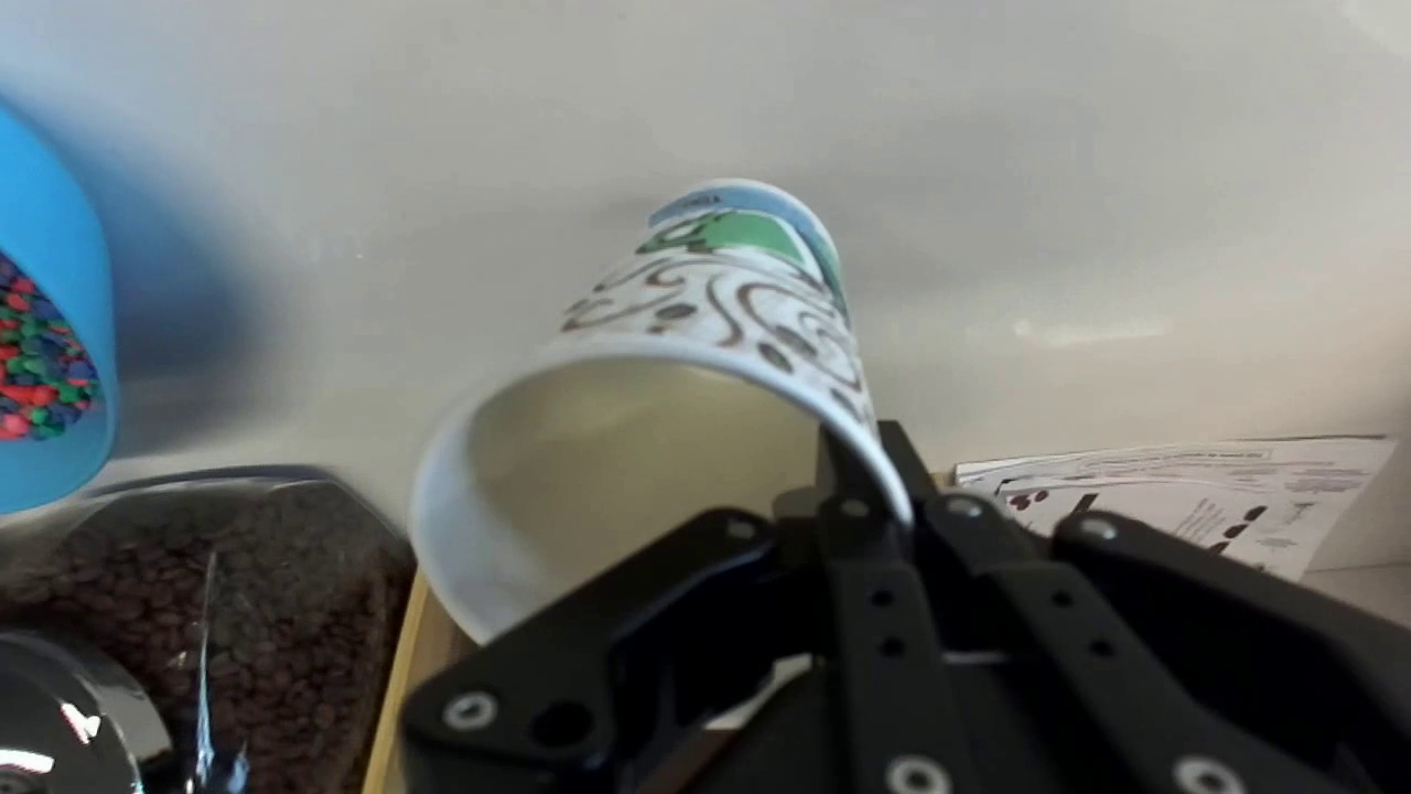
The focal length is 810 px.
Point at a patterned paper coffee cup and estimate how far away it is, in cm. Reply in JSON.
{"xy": [722, 291], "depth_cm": 14.2}
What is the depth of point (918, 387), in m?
0.344
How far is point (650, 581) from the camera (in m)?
0.108
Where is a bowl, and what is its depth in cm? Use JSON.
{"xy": [72, 233], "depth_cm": 23.8}
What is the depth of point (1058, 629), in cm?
9.1
